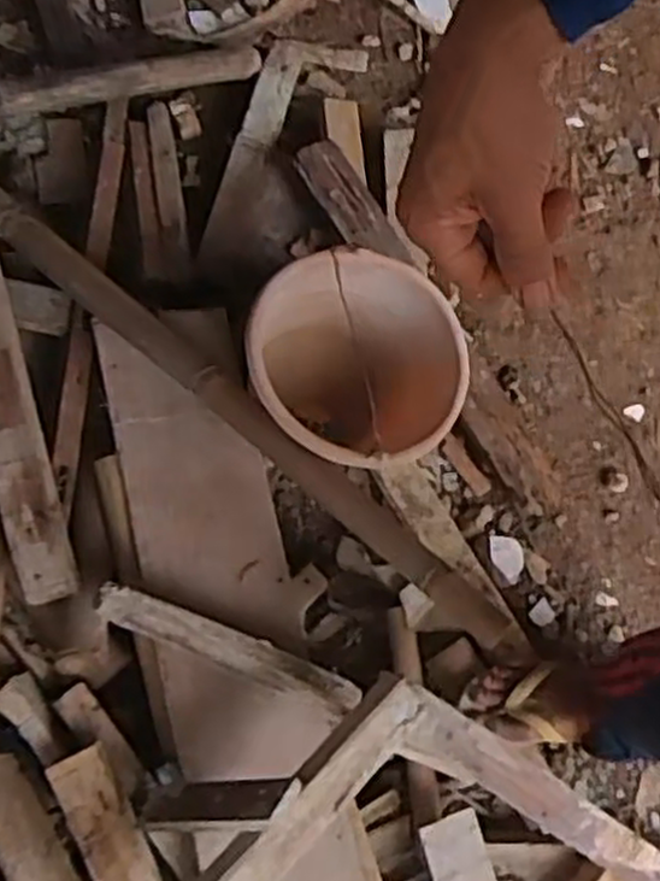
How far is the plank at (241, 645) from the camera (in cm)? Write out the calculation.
Edge pixels: (97, 595), (359, 702)
Actual size ≈ 30.8 cm
Apparent size = √((359 - 97)² + (702 - 595)²) = 283 px
Focal length ≈ 900 px
Depth = focal length × actual size / apparent size = 900 × 30.8 / 283 = 98.0 cm
